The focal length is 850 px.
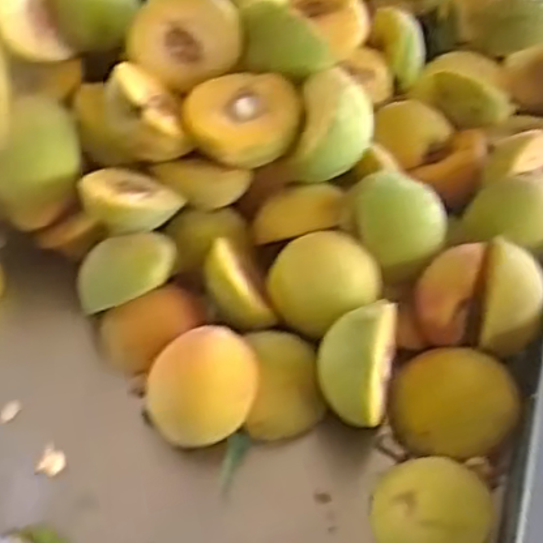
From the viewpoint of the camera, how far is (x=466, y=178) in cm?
53.5

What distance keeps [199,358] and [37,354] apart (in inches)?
4.78

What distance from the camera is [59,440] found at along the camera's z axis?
17.64 inches

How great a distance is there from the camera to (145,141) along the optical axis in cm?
48.2

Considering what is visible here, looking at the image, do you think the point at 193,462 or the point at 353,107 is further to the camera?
the point at 353,107

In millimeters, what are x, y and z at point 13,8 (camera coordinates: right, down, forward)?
(-156, -159, 523)

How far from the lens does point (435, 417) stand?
0.457m

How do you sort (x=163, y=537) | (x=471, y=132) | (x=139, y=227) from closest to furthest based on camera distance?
(x=163, y=537)
(x=139, y=227)
(x=471, y=132)

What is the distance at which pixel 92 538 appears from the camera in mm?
415

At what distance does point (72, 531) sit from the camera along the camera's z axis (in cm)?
41.9

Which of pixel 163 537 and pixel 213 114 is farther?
pixel 213 114

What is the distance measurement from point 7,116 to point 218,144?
11.8 centimetres

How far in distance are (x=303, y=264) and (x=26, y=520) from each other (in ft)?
0.664

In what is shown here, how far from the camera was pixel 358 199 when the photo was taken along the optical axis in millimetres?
495

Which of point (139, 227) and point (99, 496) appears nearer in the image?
point (99, 496)

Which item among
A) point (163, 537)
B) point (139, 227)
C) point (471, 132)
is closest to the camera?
point (163, 537)

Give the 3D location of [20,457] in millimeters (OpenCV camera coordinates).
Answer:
(-133, 98, 439)

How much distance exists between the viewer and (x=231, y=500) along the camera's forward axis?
1.443ft

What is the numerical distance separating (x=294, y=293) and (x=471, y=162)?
0.150 meters

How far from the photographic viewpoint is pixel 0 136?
1.565ft

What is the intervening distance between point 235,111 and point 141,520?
0.767 ft

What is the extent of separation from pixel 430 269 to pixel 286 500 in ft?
0.501

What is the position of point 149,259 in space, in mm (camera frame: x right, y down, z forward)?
(-69, -7, 478)
